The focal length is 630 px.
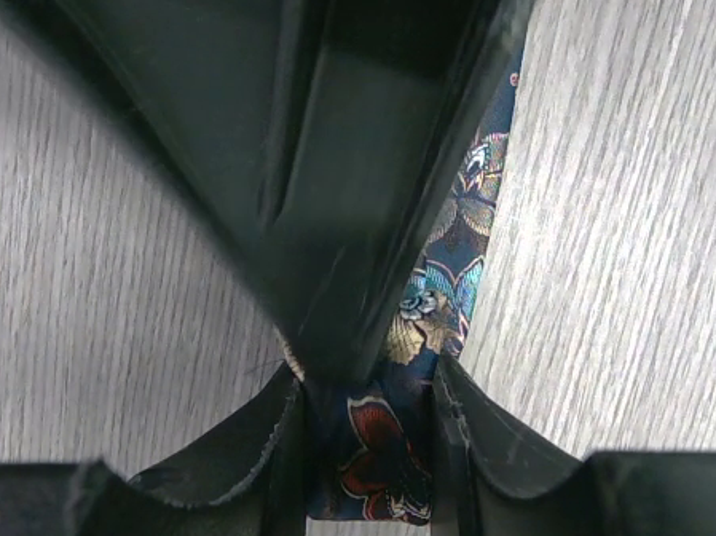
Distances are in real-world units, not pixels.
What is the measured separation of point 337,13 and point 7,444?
13.9cm

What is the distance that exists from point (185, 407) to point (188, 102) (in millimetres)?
92

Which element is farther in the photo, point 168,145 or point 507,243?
point 507,243

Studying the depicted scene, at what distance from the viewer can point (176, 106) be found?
8.6cm

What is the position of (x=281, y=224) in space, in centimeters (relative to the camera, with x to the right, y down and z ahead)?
(-1.1, -0.7, 9.5)

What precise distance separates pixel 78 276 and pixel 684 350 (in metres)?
0.15

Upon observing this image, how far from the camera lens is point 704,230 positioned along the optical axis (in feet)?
0.49

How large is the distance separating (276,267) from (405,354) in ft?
0.12

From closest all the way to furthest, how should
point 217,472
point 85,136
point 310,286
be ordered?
point 217,472 → point 310,286 → point 85,136

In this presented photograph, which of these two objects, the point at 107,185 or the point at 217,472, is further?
the point at 107,185

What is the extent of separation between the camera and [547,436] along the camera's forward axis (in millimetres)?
157

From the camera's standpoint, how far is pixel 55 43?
79mm

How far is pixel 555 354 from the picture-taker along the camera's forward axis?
0.503 feet

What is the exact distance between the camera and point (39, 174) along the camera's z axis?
0.482ft

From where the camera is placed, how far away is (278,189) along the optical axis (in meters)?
0.09

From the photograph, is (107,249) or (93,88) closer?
(93,88)

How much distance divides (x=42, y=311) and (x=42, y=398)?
0.02 meters

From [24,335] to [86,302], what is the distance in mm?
18

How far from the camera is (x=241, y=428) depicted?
94 millimetres

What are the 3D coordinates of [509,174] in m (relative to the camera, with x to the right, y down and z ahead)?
(0.036, -0.022, 0.147)

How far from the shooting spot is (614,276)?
0.493 feet

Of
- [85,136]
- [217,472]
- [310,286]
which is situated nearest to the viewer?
[217,472]

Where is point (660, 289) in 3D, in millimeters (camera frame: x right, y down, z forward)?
(75, 5, 151)
